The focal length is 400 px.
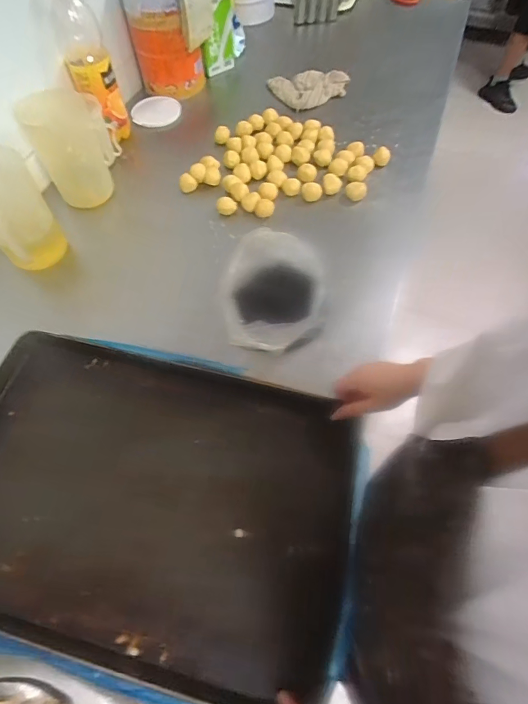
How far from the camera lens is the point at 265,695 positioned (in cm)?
47.9

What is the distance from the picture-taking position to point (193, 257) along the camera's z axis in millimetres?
1102

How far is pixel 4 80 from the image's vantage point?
2.668ft

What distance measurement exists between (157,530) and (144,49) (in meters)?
1.165

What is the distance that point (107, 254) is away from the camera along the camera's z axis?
1.010 meters

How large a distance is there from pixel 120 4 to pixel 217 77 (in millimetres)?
317

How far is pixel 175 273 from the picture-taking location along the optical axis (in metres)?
1.106

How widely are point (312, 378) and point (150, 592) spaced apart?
38.5cm

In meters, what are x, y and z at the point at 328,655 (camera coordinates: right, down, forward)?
(0.079, 0.371, 0.499)

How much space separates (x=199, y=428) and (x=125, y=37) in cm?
104.6

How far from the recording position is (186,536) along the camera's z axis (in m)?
0.567

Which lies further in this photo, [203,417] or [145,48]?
[145,48]

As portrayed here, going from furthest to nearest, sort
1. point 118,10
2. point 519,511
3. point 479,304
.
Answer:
point 479,304 > point 118,10 > point 519,511

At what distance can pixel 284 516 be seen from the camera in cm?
58.6

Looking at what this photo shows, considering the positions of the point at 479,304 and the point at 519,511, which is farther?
the point at 479,304

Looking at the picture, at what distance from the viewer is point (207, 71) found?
114.9 cm

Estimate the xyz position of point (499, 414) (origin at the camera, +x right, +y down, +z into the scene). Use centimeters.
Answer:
(20.4, 5.4, 34.8)

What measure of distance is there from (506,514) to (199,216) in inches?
37.61

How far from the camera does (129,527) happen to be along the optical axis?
574mm

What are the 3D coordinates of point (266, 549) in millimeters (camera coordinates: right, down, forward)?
(4, 274, 563)

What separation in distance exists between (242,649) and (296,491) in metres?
0.202

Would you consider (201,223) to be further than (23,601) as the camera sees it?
Yes

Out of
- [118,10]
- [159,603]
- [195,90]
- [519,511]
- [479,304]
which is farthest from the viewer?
[479,304]
